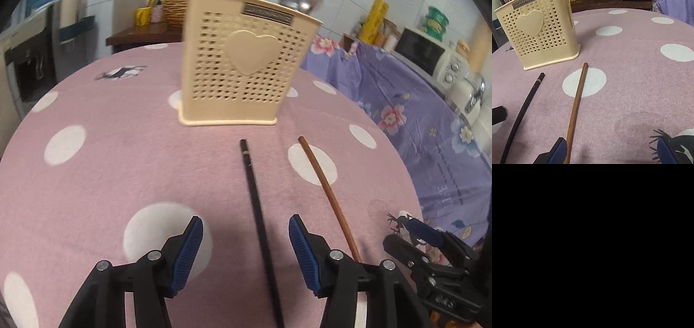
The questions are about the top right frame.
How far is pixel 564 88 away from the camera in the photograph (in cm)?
23.0

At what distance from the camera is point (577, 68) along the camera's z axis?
0.27m

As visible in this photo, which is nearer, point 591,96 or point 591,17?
point 591,96

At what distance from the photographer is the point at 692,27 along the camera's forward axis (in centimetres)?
33.1

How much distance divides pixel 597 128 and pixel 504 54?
46.6 cm

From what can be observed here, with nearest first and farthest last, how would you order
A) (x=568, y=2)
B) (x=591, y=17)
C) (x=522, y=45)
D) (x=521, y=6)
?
(x=521, y=6) < (x=568, y=2) < (x=522, y=45) < (x=591, y=17)

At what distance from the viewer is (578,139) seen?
0.16 meters

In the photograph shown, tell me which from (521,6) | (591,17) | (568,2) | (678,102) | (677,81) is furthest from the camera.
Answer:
(591,17)

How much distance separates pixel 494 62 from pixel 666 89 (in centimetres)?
51.9

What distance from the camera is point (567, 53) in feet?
0.94

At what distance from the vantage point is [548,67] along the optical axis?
29.2 centimetres

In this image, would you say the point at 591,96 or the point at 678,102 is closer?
the point at 678,102

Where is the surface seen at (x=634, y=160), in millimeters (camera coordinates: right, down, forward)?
(39, 76, 124)

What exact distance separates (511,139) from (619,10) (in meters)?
0.55

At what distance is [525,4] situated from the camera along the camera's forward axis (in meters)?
0.21

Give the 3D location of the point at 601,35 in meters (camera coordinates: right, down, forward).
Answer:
(0.020, -0.116, 0.355)

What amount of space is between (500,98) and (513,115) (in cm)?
7.8

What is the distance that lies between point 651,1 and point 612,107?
0.69 meters

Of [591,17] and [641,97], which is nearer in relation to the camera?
[641,97]

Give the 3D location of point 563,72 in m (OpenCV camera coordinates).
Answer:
(-0.055, -0.017, 0.265)

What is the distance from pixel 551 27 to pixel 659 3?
59.4 cm

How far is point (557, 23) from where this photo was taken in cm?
24.2

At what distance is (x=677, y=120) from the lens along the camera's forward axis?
0.14 m
